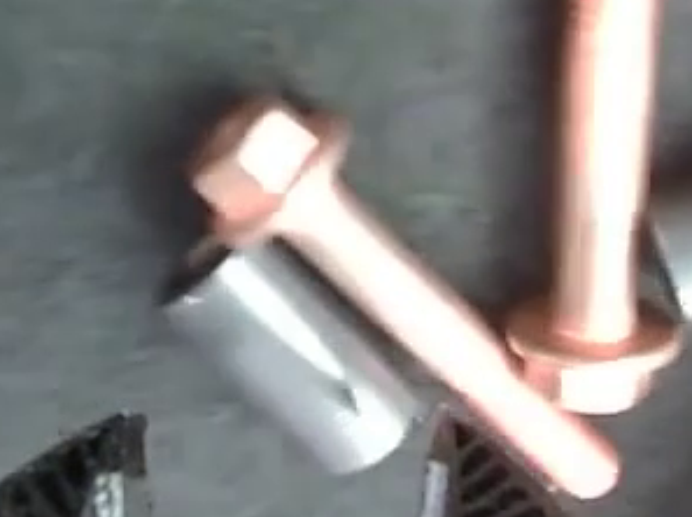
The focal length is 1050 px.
**Question:** Give a pixel on any bolts, and its distance along the optical axis in cm.
**Answer:** (613, 10), 13.5 cm

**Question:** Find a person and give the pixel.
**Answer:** I'd need a view that shows the person, and this one doesn't.

